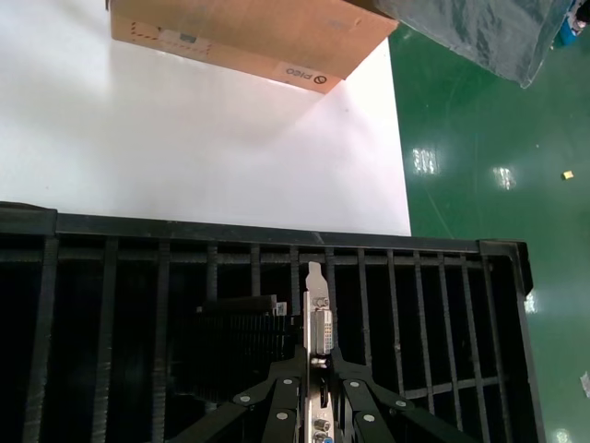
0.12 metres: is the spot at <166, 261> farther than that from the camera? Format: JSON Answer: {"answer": true}
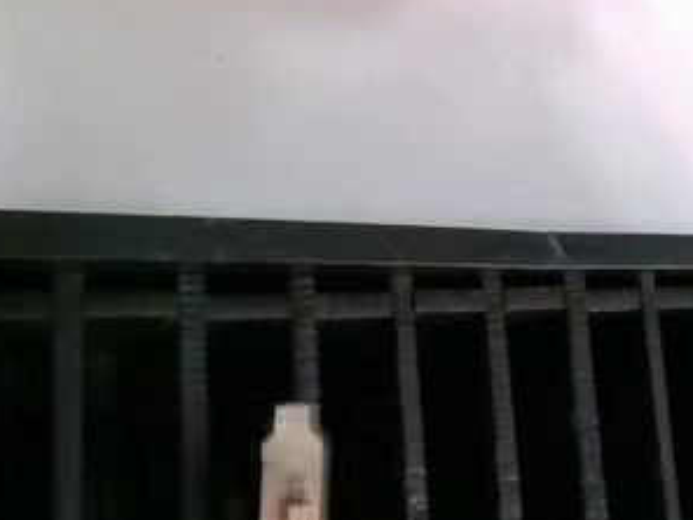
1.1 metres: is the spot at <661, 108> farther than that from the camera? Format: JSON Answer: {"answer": false}
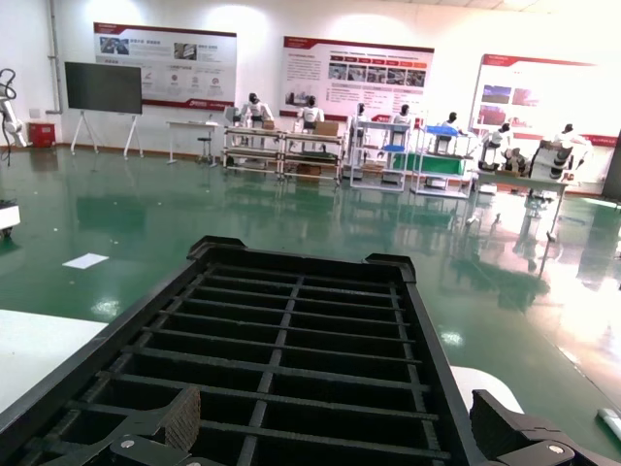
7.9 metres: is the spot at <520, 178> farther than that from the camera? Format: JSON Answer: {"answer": false}
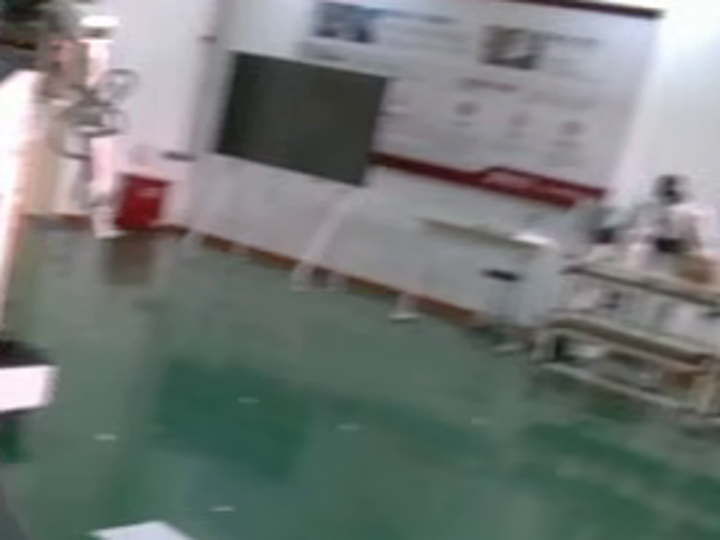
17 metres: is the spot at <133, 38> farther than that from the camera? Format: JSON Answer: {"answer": false}
